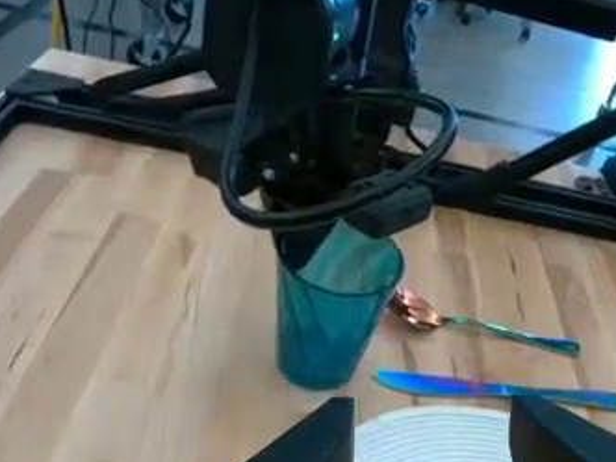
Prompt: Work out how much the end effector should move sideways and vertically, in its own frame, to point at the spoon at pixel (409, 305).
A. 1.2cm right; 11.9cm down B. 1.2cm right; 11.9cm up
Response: A.

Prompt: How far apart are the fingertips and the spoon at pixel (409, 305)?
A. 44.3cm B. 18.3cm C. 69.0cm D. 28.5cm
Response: A.

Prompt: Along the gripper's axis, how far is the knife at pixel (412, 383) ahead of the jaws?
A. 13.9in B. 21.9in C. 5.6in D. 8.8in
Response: A.

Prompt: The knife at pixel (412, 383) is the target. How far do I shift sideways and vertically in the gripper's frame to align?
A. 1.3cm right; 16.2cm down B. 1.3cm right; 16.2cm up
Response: A.

